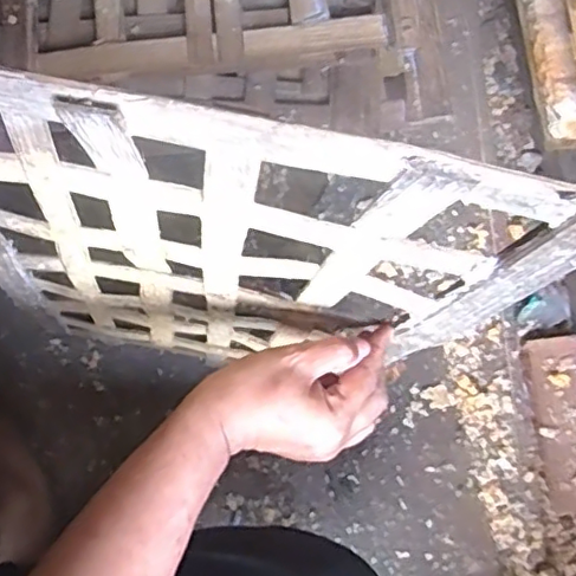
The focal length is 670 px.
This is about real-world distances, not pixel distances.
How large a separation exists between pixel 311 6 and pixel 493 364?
441 mm

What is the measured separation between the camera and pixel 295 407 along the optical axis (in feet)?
1.382

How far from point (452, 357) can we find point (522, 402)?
0.081 m

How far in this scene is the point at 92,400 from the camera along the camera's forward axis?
2.398 feet

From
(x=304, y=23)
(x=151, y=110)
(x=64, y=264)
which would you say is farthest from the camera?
(x=304, y=23)

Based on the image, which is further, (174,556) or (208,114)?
(174,556)

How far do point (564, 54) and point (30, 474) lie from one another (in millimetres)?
675

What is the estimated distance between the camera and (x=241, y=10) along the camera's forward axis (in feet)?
1.706

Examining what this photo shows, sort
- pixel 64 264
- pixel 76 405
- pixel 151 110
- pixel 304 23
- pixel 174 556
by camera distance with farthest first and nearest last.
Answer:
pixel 76 405 > pixel 304 23 > pixel 64 264 > pixel 174 556 > pixel 151 110

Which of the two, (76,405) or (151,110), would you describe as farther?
(76,405)

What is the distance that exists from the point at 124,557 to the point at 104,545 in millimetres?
13

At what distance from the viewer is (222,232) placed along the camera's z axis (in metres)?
0.363

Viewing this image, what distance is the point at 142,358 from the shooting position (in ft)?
2.419

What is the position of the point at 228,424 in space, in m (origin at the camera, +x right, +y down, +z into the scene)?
(-0.038, 0.083, 0.422)

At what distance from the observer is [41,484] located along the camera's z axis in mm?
692

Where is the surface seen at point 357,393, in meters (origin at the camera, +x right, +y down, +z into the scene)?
(0.042, 0.064, 0.437)

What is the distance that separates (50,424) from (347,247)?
501 millimetres

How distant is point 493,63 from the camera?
2.662ft

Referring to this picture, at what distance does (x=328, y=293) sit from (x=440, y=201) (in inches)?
7.35

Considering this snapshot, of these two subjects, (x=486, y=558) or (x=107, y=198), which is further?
(x=486, y=558)

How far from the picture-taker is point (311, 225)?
32.9 cm

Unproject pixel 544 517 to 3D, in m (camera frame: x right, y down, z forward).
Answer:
(0.259, 0.233, 0.765)

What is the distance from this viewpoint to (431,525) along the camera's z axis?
0.745m
